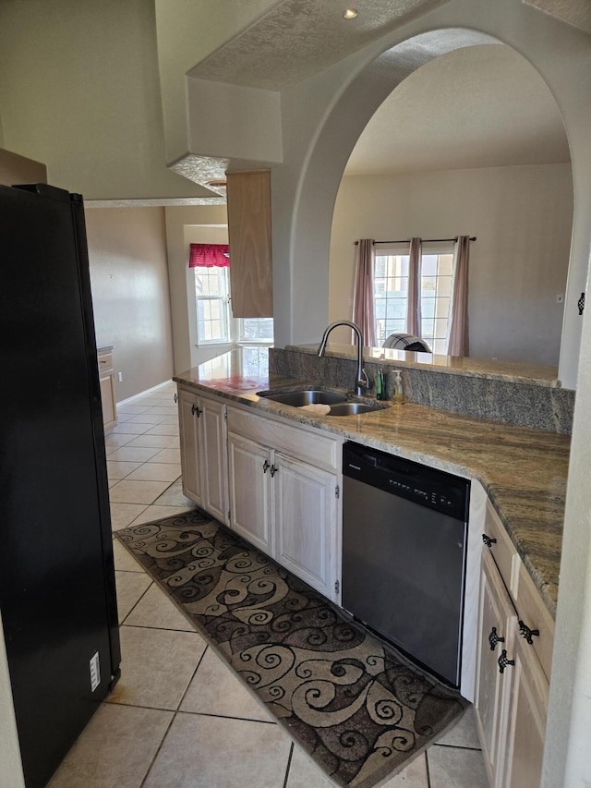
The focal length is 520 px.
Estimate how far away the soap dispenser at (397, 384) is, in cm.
260.9
